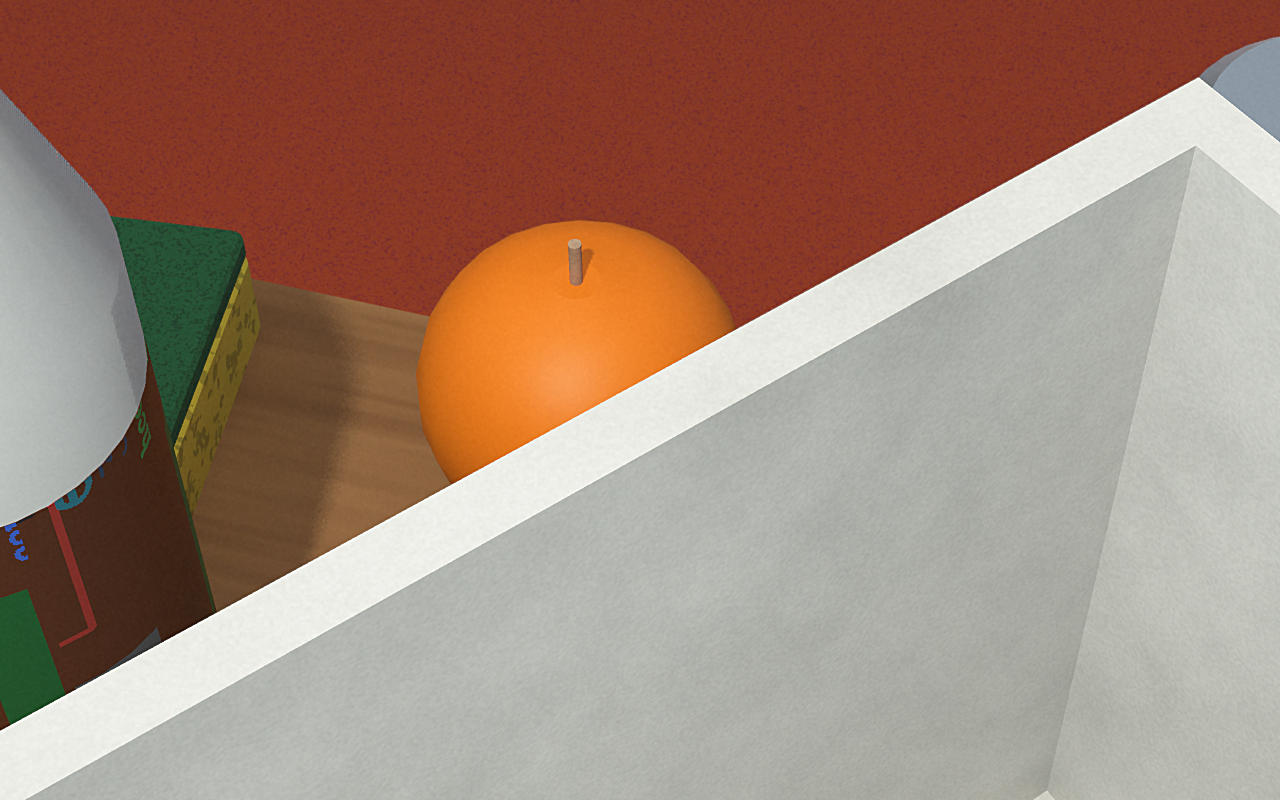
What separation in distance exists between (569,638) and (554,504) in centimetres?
2.9

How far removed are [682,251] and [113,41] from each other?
0.439 m

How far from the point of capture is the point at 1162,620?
0.382 meters

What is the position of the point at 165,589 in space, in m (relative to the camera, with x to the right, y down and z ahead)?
(-0.077, 0.031, 0.388)

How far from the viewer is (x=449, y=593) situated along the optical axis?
280mm

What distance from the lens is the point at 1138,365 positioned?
35.1 centimetres

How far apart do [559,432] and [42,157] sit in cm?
9.6

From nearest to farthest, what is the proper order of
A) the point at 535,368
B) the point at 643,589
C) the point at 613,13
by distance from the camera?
the point at 643,589, the point at 535,368, the point at 613,13

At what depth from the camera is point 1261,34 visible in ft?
5.391

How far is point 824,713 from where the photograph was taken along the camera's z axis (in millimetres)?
365

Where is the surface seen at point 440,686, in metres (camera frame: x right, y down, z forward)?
(-0.024, 0.035, 0.292)

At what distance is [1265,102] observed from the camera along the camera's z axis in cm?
37.4

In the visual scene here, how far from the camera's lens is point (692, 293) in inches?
18.07

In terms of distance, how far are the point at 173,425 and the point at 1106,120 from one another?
1.205m

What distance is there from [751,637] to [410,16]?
54.20 inches

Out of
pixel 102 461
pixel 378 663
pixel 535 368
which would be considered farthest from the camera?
pixel 535 368

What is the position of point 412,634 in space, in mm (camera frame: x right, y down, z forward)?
(-27, 27, 281)

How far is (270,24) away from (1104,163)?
140.3cm

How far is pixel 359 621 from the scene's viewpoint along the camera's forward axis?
10.73 inches

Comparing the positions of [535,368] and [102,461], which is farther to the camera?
[535,368]

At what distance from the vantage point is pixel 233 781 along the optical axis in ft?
0.914

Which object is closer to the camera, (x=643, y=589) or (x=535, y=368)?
(x=643, y=589)

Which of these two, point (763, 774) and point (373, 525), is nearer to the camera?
point (763, 774)
